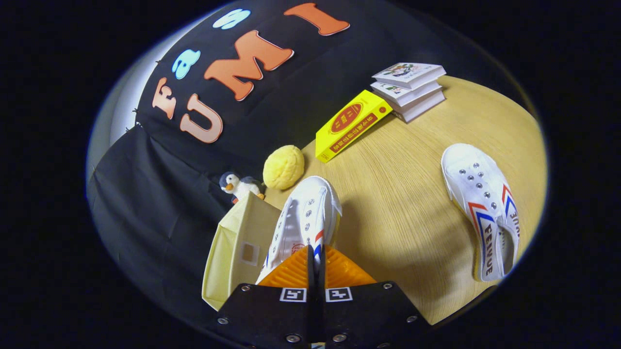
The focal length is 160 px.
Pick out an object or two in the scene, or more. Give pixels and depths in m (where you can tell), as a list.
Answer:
- yellow carton (350, 125): 0.398 m
- held shoe (304, 220)
- round yellow plush ball (284, 167): 0.494 m
- small penguin toy (236, 186): 0.654 m
- storage box (238, 249): 0.177 m
- wooden table (398, 213): 0.229 m

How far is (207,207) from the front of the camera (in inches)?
38.11

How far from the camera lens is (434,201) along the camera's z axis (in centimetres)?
19.1

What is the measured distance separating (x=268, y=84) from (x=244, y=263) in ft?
2.40

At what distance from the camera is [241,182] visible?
0.66 metres

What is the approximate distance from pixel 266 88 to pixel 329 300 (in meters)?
0.77

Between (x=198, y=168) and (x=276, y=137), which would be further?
(x=198, y=168)

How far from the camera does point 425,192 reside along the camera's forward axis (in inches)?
8.33

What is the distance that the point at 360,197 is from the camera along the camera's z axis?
12.27 inches

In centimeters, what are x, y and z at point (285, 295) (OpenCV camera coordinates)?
(-1.6, 6.8, 6.0)

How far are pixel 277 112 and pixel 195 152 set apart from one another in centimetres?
65.1

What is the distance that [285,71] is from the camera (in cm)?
50.5

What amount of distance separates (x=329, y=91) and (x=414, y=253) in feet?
2.28

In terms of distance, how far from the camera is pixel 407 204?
0.742 feet

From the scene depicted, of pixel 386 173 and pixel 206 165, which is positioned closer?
pixel 386 173

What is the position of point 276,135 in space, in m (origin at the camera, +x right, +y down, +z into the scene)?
(-0.200, -0.265, 0.761)

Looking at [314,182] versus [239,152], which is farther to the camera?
[239,152]

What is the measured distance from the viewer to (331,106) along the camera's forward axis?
2.086 ft
